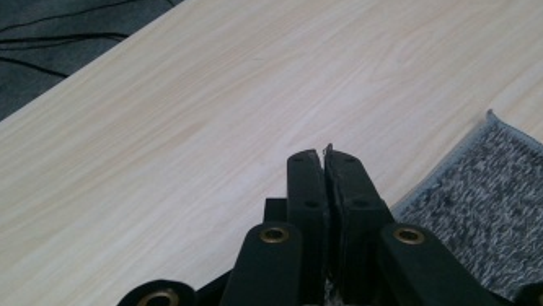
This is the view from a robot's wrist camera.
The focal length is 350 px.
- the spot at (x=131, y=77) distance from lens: 28.5 centimeters.
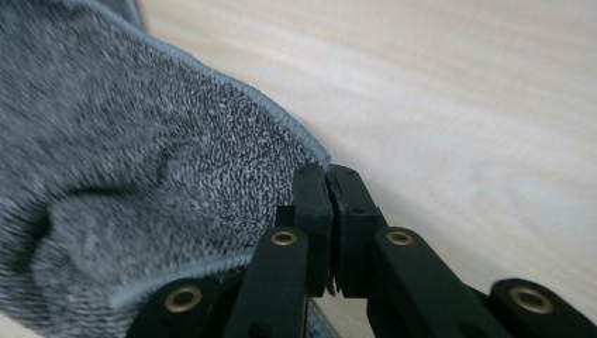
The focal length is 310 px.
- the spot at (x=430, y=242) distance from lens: 12.4 centimeters.
